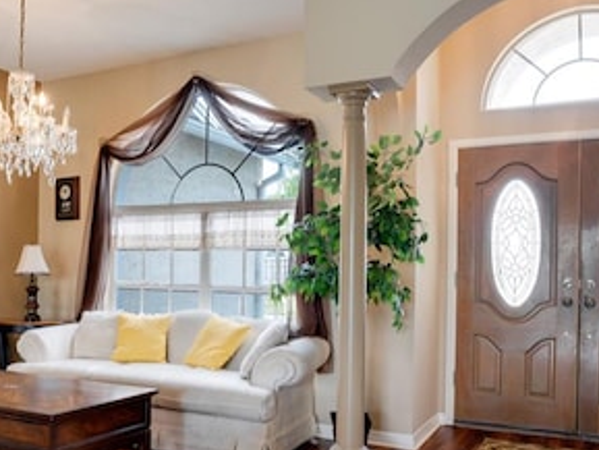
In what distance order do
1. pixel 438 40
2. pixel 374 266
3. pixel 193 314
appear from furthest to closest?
pixel 193 314 > pixel 374 266 > pixel 438 40

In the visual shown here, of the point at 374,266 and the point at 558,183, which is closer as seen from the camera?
the point at 374,266

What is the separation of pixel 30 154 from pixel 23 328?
6.18 feet

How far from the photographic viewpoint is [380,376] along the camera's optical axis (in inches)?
176

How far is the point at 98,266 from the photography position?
5.48 meters

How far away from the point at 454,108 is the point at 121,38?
8.39ft

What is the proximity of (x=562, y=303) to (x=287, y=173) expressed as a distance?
2149mm

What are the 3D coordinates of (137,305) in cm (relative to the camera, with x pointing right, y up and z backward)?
(-139, -70, -560)

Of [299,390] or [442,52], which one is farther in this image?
[442,52]

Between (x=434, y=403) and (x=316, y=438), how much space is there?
102 centimetres

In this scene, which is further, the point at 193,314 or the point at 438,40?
the point at 193,314

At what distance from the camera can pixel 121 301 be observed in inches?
224

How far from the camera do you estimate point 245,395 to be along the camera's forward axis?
12.5ft

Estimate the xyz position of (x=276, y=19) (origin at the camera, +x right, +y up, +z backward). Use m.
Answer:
(-0.18, 1.40, -4.76)

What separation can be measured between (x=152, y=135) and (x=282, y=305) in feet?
5.71

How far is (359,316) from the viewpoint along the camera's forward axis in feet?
11.5

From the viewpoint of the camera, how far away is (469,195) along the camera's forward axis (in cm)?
520

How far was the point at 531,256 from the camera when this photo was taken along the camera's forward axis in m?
5.04

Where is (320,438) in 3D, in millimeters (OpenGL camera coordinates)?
(132, -1473, -4564)

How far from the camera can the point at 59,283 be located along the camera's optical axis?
582cm

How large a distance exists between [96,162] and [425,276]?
114 inches

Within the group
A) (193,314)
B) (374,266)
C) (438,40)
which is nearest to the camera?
(438,40)

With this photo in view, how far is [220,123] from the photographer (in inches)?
202
